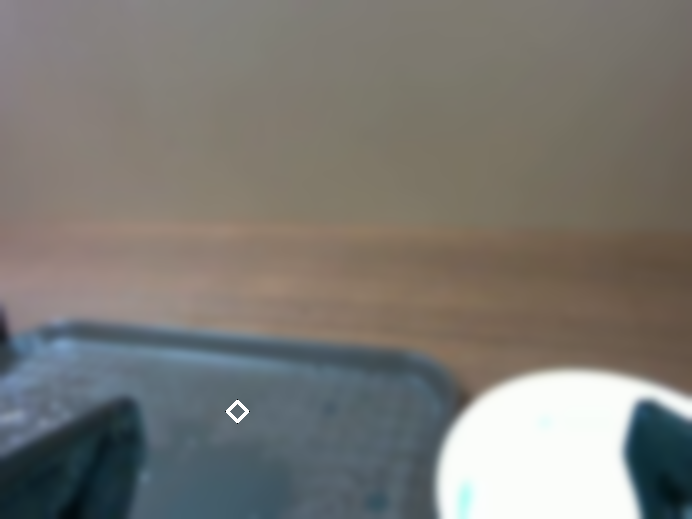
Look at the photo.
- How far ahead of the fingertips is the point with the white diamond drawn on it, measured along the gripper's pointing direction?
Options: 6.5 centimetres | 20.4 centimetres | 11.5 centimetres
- 20.4 centimetres
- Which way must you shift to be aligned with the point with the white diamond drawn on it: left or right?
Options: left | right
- left
